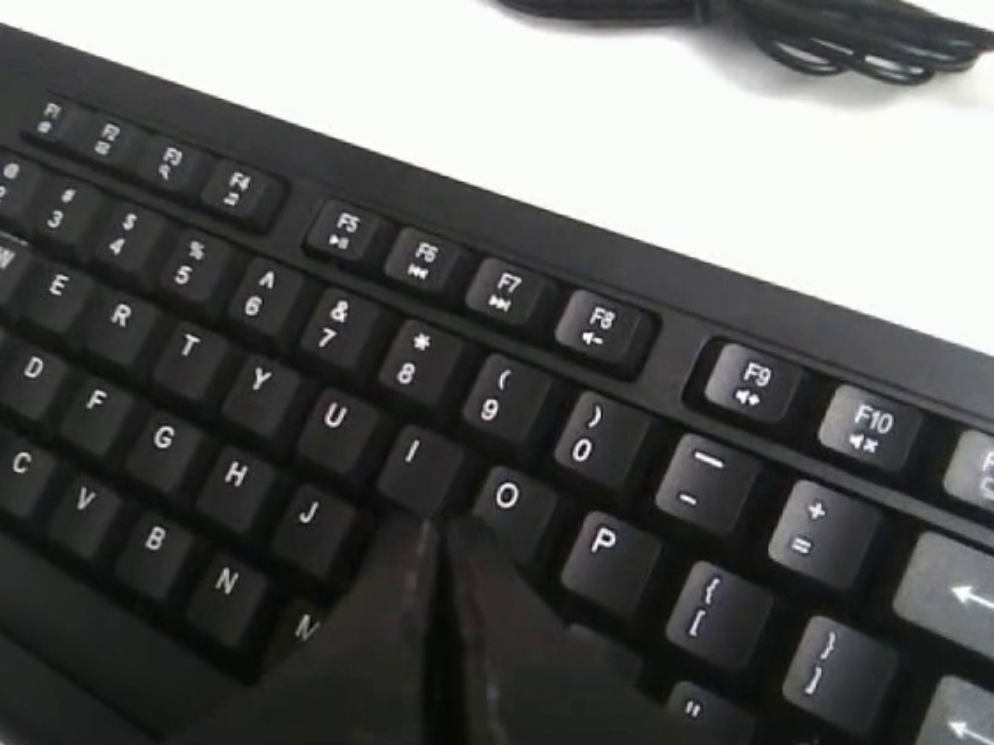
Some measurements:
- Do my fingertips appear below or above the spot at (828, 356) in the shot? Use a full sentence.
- The fingertips appear below the spot at (828, 356) in the shot.
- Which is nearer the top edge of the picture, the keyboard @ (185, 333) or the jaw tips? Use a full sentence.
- The keyboard @ (185, 333) is nearer the top of the picture than the jaw tips.
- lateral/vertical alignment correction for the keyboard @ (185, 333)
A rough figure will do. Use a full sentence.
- Depth aside, aligning with the keyboard needs a move of 5cm to the left and 2cm up.
